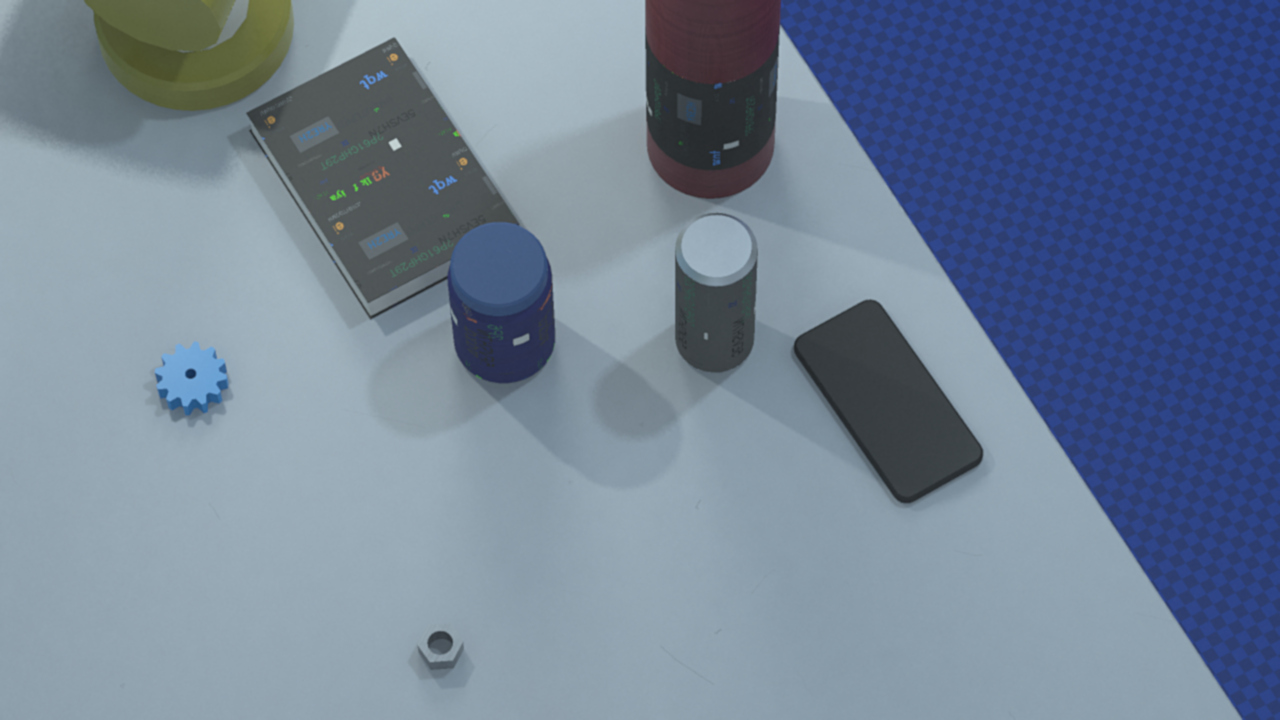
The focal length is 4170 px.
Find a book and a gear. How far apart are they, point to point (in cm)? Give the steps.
Book: pixel (378, 174), depth ≈ 282.2 cm
Gear: pixel (186, 387), depth ≈ 276.4 cm
Offset across the image ≈ 19.0 cm
Depth offset = 282.2 − 276.4 = 5.8 cm
Total distance = √(offset across the image² + depth offset²) = √(19.0² + 5.8²) = 19.9 cm
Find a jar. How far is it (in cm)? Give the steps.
Location: (501, 303)
Edge pixels: (450, 305), (553, 299)
Size in the image = √((553 − 450)² + (305 − 299)²) = 103 px
Real size ≈ 6.7 cm
Distance from the camera = focal length × real size / size in the image = 4170 × 6.7 / 103 = 271.3 cm
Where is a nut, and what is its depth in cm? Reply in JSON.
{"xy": [440, 634], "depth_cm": 269.1}
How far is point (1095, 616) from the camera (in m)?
2.70
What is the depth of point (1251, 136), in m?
3.90
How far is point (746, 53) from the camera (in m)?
2.68
